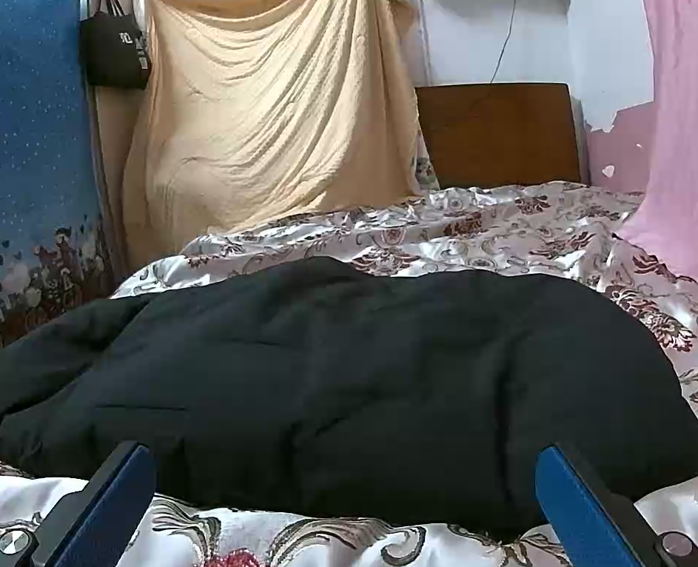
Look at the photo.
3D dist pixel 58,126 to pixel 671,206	1.690 m
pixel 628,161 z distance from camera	1.430 m
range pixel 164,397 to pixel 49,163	1.267 m
